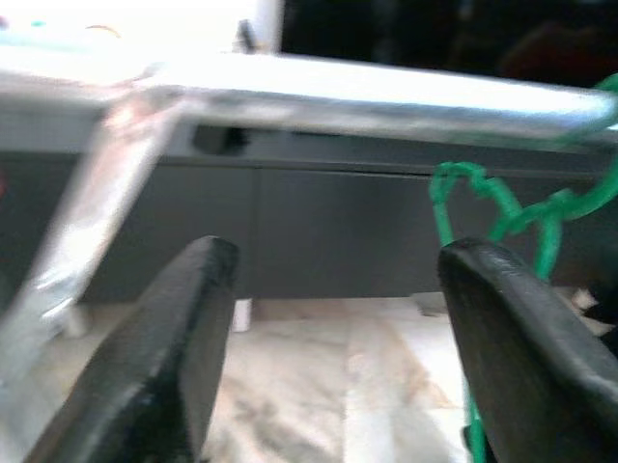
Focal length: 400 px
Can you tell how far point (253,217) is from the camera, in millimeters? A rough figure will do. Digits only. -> 709
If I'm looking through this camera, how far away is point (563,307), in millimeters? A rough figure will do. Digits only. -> 66
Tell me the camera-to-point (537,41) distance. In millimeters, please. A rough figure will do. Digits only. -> 855
